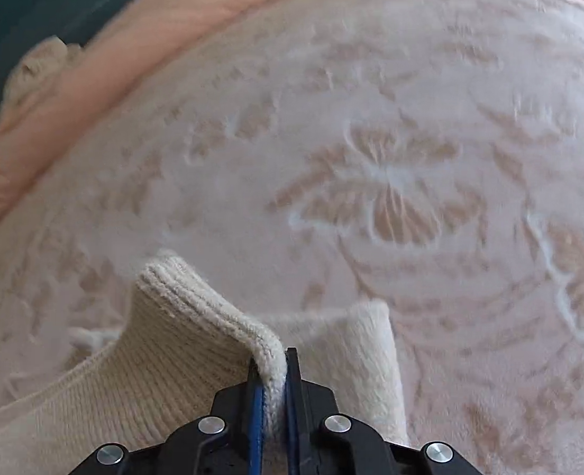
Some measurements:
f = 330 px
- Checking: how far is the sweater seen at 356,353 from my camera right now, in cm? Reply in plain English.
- Its depth is about 15.4 cm.
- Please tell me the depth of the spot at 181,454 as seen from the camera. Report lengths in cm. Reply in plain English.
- 5.8 cm or so.
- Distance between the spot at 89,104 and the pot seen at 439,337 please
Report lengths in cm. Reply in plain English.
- There isn't a pot in this view.
